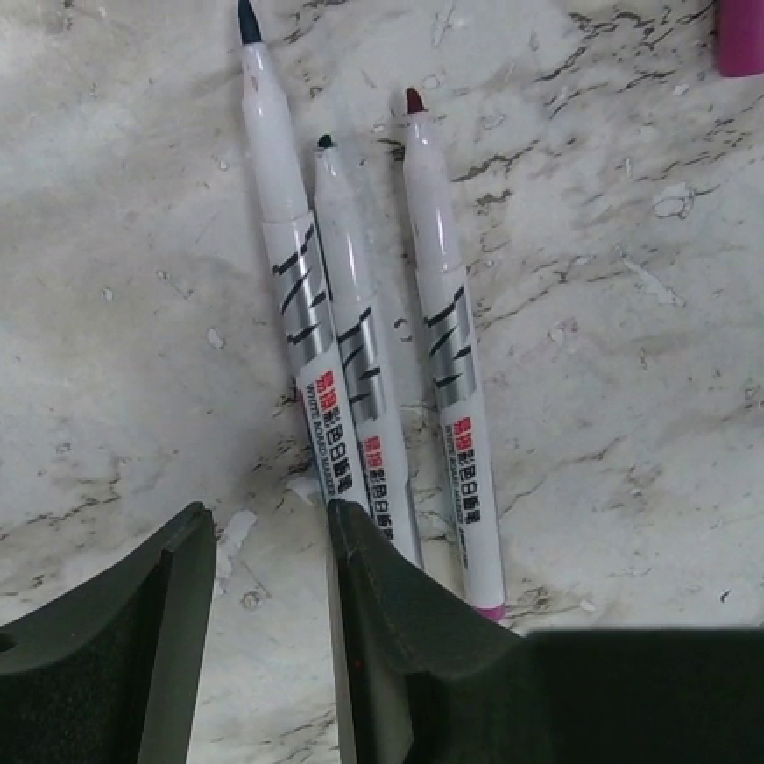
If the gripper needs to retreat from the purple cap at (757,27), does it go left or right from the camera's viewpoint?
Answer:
left
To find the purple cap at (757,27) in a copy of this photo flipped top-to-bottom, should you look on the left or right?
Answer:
right
